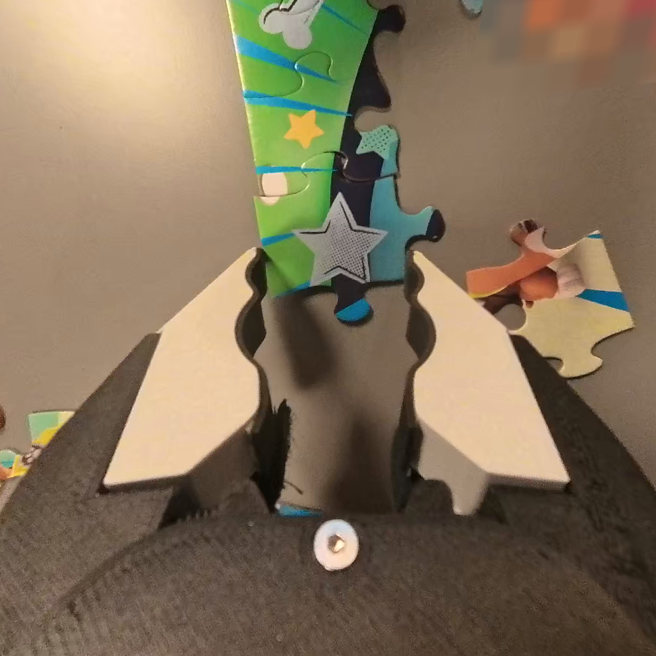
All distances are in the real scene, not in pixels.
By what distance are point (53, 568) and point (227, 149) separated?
0.475ft

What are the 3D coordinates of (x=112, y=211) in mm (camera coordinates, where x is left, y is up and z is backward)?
(90, 50, -155)

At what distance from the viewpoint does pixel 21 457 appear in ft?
0.533

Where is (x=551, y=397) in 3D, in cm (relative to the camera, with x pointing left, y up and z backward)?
(-4.6, -1.4, -7.7)

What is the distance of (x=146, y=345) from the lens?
0.091 meters

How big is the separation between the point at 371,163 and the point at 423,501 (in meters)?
0.131

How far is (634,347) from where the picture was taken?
151mm

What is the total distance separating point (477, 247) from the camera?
0.494 ft

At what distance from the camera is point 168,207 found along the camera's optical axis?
0.154m

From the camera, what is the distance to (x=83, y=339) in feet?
0.521

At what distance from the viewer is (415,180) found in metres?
0.149

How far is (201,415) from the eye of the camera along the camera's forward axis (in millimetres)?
75

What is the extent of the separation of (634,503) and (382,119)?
148mm

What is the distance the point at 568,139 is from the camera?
145 mm

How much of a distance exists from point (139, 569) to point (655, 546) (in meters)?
0.072

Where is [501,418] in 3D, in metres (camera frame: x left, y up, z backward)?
(-0.034, -0.017, -0.073)

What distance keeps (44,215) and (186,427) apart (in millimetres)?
141
